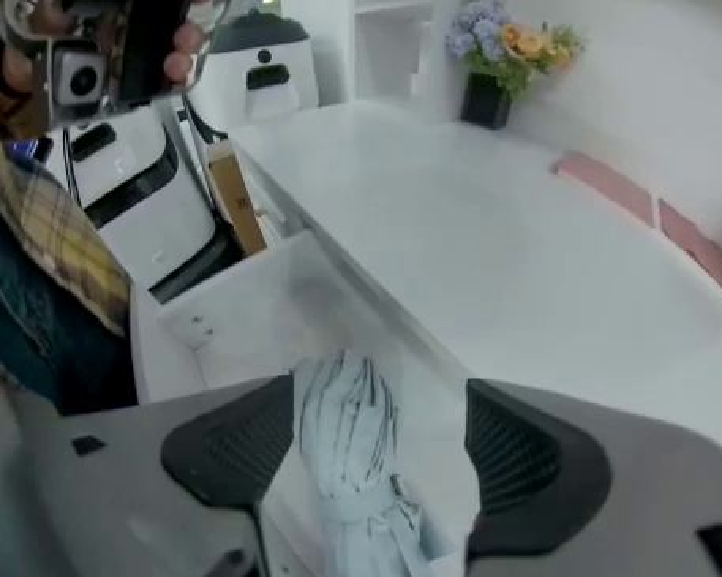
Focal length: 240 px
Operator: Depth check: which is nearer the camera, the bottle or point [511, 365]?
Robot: I don't see any bottle in this image.
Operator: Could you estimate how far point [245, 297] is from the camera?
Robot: Approximately 11.3 in.
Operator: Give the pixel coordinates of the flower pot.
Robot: [506, 54]
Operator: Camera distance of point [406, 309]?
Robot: I'd estimate 6.9 in.
